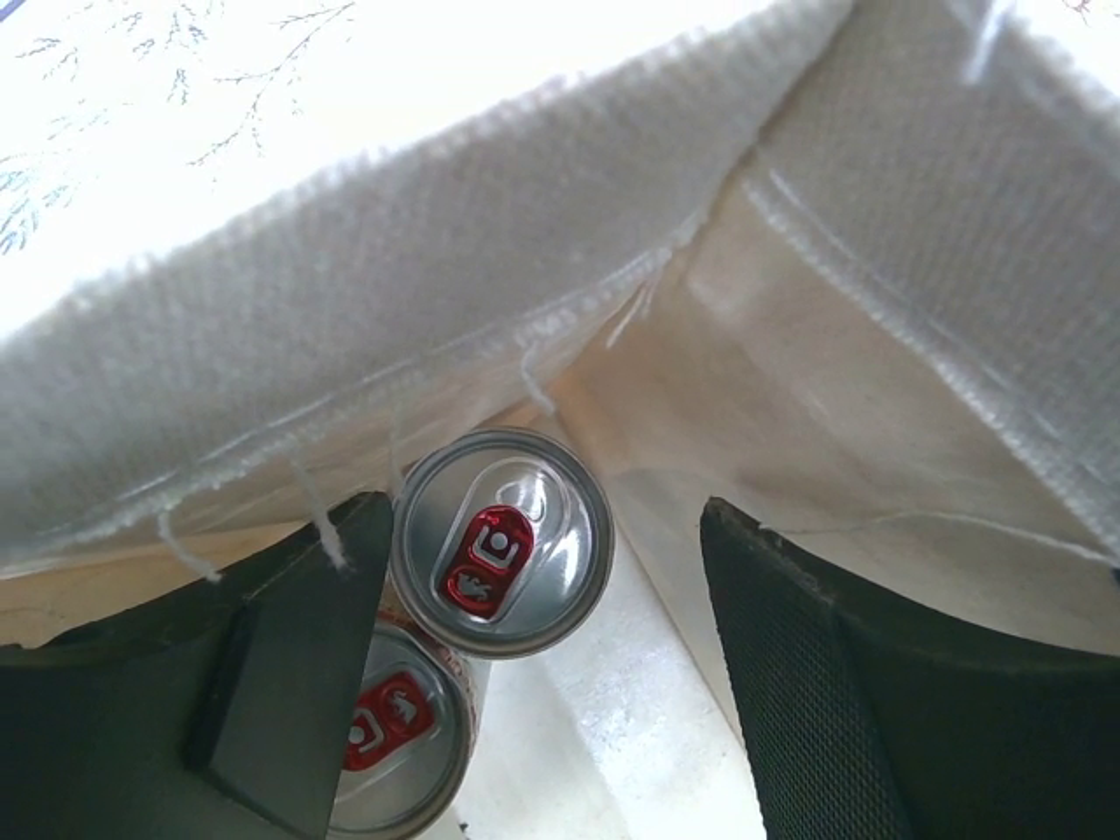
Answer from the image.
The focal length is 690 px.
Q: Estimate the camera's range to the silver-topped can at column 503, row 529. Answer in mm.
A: 155 mm.
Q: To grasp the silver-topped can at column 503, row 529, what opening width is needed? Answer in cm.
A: 4.8 cm.
